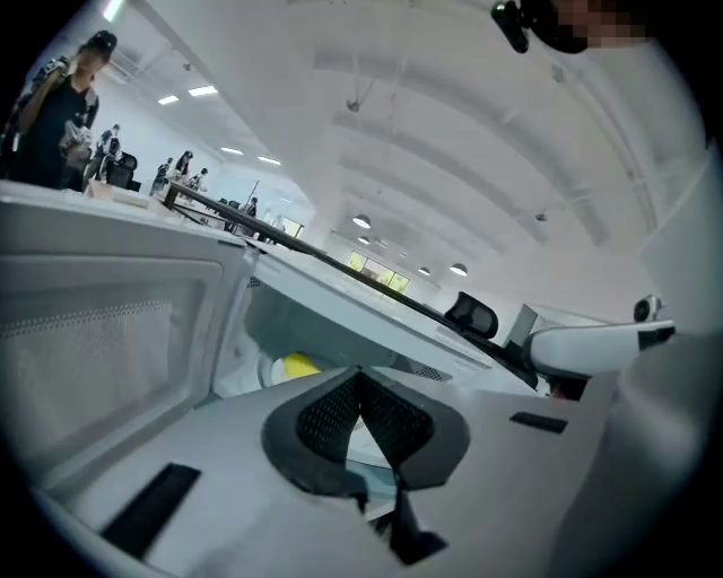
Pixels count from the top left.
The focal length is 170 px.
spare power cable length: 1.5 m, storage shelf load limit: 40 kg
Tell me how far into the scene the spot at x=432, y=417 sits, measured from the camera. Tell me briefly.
About 2 inches from the camera.
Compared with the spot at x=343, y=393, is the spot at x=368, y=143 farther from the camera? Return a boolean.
True
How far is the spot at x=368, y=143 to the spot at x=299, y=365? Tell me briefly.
~167 inches
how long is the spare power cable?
1.5 m
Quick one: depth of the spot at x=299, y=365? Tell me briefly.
About 11 inches.
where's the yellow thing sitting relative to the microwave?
The yellow thing is inside the microwave.
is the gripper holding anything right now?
I can't see anything held between the gripper's fingers.
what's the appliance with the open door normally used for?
heating food
